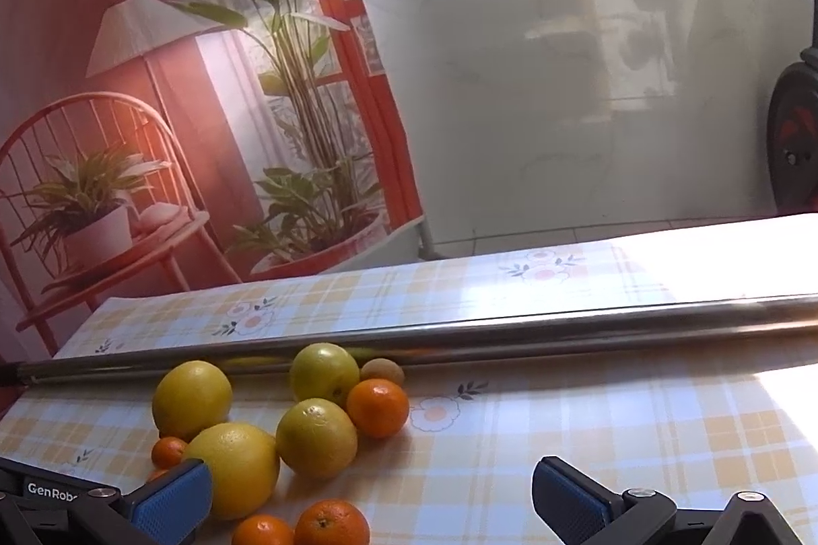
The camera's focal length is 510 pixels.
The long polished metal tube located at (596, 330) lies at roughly 29.7 cm from the camera.
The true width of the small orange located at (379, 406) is 3.8 cm.
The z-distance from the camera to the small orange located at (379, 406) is 29.5 cm.
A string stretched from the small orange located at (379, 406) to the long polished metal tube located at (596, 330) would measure 14.5 cm.
